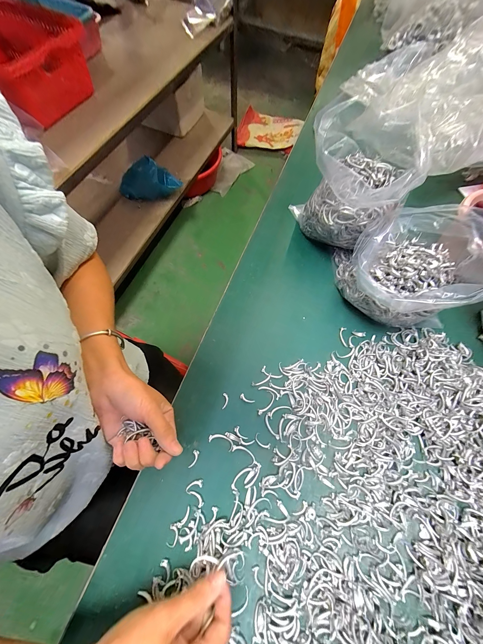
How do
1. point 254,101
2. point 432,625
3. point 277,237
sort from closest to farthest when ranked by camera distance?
1. point 432,625
2. point 277,237
3. point 254,101

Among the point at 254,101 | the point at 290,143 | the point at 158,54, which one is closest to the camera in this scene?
the point at 158,54

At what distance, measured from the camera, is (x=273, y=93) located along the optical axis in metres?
1.488

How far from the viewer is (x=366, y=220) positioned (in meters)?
0.317

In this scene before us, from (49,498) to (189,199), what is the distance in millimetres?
1420

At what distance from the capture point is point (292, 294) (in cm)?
37.0

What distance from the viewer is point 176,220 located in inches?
52.11

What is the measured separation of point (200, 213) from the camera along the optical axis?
4.379 ft

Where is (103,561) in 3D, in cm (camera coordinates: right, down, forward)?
(-14.2, 24.6, 23.8)

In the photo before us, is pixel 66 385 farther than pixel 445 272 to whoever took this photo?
No

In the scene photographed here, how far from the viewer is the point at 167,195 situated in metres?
1.065

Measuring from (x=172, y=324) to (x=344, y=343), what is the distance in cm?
85.2

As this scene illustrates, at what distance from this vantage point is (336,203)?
31.8 centimetres

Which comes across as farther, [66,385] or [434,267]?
[434,267]

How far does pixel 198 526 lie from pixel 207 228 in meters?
1.323

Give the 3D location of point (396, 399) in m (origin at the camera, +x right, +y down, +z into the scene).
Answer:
(0.206, 0.104, 0.308)

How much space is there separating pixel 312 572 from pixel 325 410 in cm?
16.2

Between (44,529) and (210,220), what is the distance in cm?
134.0

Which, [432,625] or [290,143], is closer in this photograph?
[432,625]

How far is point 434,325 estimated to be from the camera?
14.07 inches

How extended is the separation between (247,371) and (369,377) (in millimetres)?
168

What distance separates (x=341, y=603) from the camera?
0.233 m

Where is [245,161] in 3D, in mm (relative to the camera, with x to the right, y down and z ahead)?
(25, -997, 1439)
